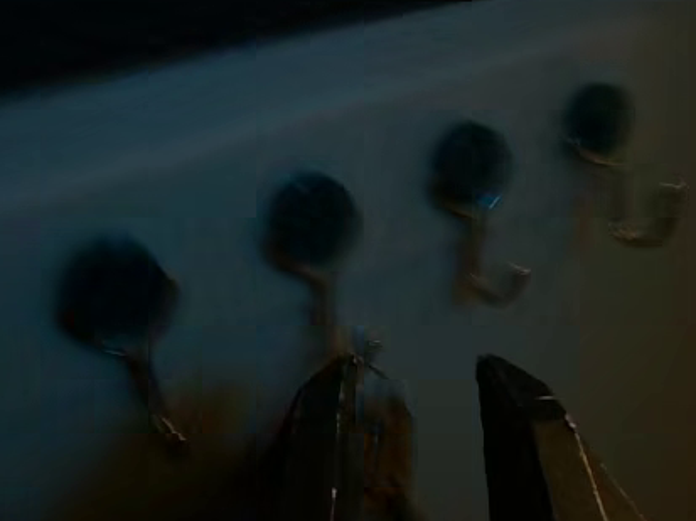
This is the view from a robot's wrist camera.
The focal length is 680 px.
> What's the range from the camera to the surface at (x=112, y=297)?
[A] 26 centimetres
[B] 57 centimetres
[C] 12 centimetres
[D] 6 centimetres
C
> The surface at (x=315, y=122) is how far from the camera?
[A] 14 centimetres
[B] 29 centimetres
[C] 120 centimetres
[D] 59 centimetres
A
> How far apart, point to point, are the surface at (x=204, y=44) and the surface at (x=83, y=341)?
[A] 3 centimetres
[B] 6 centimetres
B
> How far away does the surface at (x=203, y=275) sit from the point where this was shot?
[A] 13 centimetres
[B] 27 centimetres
A
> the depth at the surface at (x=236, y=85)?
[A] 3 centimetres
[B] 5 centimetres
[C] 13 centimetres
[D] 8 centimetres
C
